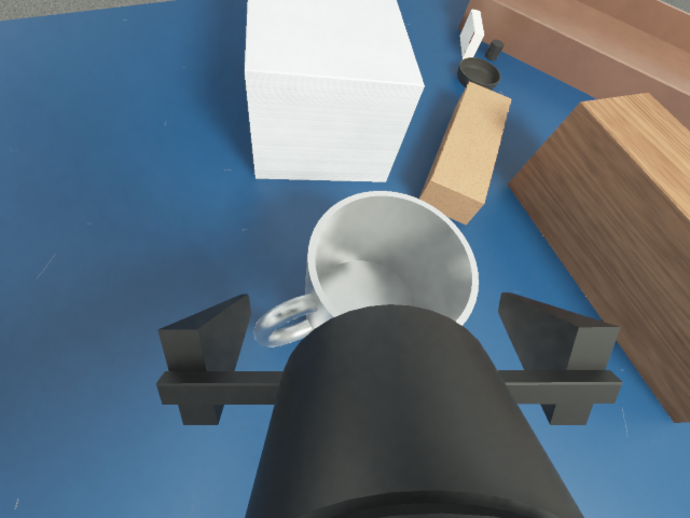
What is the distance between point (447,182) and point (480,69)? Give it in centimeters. 23.8
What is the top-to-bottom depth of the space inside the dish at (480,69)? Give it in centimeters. 1.1
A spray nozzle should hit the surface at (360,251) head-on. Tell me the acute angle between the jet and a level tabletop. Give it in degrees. 4
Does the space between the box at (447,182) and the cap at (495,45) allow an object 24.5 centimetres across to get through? Nope.
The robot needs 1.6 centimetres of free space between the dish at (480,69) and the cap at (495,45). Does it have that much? Yep.
